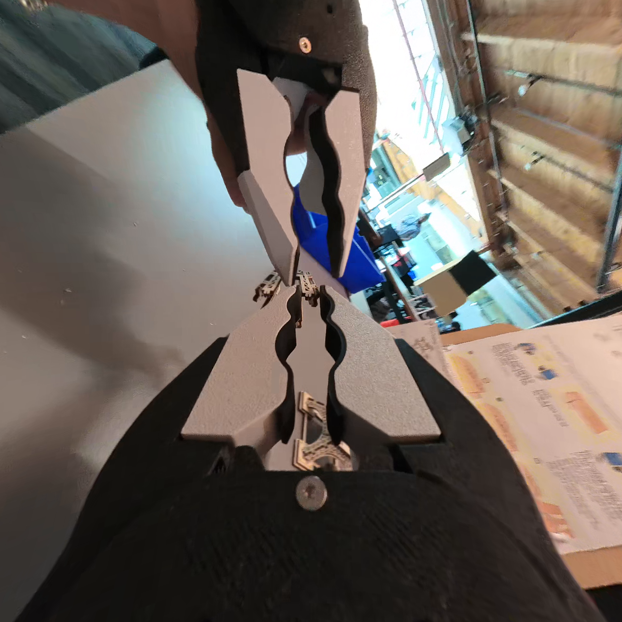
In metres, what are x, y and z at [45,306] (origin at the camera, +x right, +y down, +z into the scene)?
(-0.151, -0.002, 0.149)

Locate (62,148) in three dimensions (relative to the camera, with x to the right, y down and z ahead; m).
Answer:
(-0.199, -0.131, 0.209)

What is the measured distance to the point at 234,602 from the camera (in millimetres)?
38

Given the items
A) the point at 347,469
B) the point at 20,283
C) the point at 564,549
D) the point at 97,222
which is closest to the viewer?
the point at 20,283

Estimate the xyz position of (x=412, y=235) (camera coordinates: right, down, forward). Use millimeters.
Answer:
(1840, -1366, 4714)

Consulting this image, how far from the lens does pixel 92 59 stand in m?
1.471

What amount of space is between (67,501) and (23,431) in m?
0.038

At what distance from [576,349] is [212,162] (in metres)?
0.689

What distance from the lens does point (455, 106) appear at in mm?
4634

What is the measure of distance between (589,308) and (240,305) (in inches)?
36.25

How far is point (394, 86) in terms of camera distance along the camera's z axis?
15.880 feet

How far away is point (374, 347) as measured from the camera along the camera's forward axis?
9.0 cm

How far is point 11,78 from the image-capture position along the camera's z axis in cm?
101.0

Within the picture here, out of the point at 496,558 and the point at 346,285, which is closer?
the point at 496,558

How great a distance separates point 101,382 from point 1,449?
1.80 inches

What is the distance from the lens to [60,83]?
1.197m

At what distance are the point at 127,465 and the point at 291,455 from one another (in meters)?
0.221

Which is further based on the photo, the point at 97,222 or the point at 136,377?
the point at 97,222

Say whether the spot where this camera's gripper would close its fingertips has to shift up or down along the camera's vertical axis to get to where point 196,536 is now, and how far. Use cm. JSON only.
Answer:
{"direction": "down", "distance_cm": 5.3}

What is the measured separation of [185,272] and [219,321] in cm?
5.7

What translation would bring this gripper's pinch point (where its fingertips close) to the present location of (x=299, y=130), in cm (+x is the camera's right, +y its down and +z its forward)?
(-0.8, -10.3, 1.7)

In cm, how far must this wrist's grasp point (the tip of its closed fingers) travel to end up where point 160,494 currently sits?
11.6

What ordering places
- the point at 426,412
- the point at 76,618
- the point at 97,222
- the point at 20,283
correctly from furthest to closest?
the point at 97,222
the point at 20,283
the point at 426,412
the point at 76,618

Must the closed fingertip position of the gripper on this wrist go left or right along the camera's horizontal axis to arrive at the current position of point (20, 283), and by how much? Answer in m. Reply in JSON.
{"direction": "left", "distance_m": 0.161}

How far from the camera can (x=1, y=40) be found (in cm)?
105.7

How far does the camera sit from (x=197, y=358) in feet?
0.279

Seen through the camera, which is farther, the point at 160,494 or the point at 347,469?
the point at 347,469
